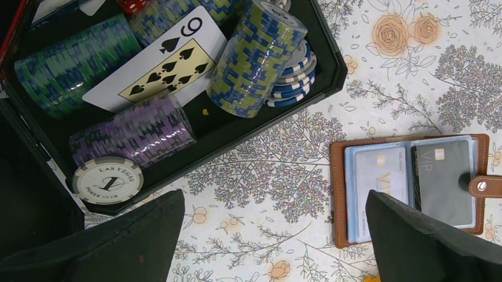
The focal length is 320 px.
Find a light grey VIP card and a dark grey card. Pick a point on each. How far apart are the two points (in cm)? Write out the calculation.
Light grey VIP card: pixel (381, 163), depth ~ 30.9 cm
Dark grey card: pixel (442, 160), depth ~ 30.9 cm
Offset across the image ~ 6.1 cm
Depth offset = 30.9 - 30.9 = 0.0 cm
Distance = sqrt(offset across the image**2 + depth offset**2) = sqrt(6.1**2 + 0.0**2) = 6.1 cm
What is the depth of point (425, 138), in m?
0.324
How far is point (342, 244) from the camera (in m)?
0.313
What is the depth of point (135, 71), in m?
0.186
